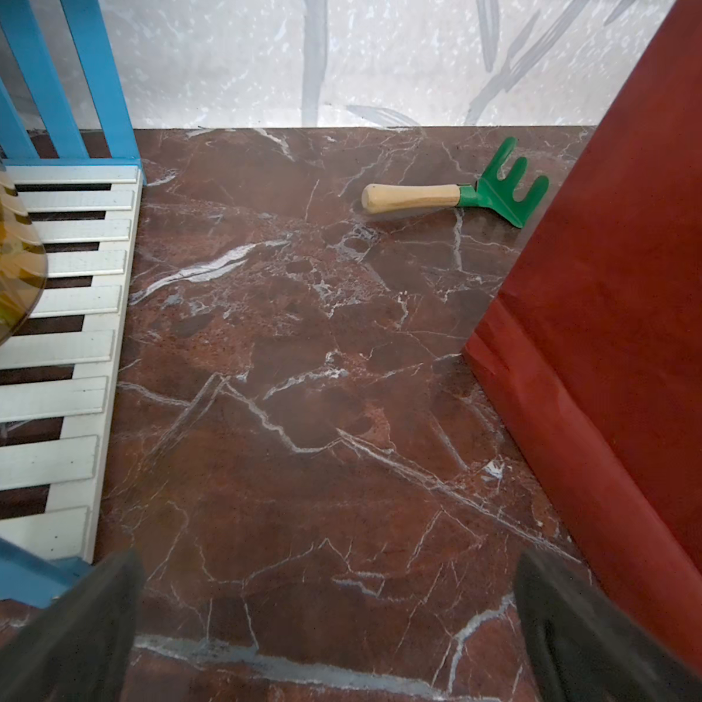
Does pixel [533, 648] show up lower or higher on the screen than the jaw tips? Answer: lower
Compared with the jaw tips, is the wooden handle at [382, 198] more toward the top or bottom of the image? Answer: top
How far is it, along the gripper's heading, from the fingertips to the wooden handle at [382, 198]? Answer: 275 millimetres
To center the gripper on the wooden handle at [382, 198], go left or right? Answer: right
